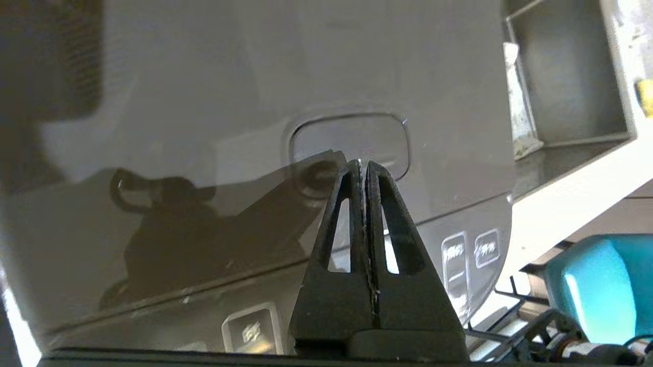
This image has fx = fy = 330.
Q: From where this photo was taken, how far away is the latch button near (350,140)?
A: approx. 159 mm
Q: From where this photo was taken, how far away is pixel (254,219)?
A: approx. 140 mm
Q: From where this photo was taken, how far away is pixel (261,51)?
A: approx. 137 mm
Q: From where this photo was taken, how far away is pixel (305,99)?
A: approx. 148 mm
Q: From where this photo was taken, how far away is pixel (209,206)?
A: approx. 133 mm
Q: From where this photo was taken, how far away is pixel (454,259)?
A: approx. 189 mm
